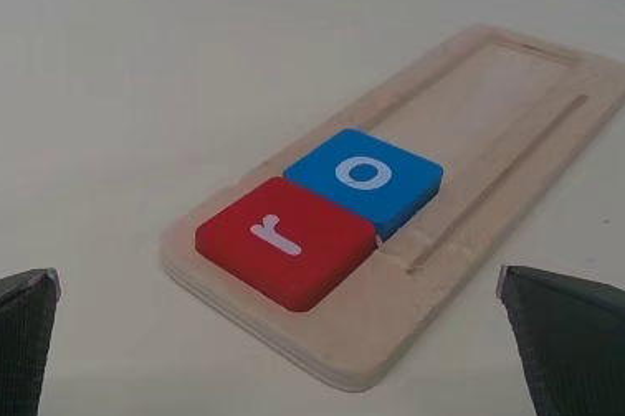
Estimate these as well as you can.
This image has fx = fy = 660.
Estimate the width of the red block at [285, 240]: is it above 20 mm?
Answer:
yes
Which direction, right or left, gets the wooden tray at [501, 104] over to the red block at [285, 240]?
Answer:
left
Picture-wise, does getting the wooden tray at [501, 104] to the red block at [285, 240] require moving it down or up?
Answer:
down
